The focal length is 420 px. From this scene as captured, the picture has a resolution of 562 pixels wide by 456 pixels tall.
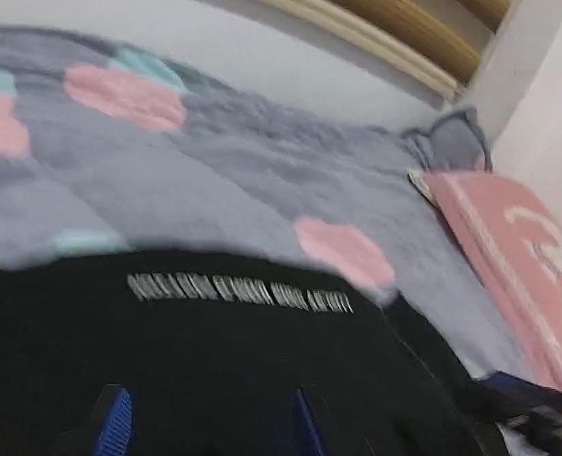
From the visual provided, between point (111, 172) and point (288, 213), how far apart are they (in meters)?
0.26

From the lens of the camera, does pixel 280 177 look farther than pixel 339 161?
No

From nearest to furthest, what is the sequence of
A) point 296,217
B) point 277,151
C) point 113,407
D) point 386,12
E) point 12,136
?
1. point 113,407
2. point 12,136
3. point 296,217
4. point 277,151
5. point 386,12

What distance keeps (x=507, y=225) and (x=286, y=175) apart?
0.49m

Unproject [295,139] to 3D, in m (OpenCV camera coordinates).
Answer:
(0.032, -0.179, 0.841)

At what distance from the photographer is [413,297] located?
593 mm

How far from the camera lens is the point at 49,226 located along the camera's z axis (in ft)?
1.19

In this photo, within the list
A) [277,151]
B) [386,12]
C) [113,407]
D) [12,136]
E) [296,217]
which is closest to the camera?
[113,407]

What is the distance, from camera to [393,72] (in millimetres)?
1013

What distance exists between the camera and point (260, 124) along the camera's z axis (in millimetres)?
814

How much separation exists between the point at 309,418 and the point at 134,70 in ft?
2.58

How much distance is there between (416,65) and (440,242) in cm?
47.5

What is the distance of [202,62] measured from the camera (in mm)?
866

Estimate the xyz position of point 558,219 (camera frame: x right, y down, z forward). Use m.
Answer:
(0.754, -0.049, 0.957)

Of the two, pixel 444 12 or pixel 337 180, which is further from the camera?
pixel 444 12

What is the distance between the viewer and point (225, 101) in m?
0.81

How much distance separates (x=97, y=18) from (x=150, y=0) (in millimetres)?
114

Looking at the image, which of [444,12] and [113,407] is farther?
[444,12]

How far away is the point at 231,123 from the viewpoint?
0.76 meters

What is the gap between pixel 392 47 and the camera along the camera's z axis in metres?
0.94

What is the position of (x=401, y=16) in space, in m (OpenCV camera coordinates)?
(0.305, -0.515, 0.901)

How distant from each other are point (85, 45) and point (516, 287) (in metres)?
0.95

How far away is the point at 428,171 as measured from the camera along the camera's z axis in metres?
1.01
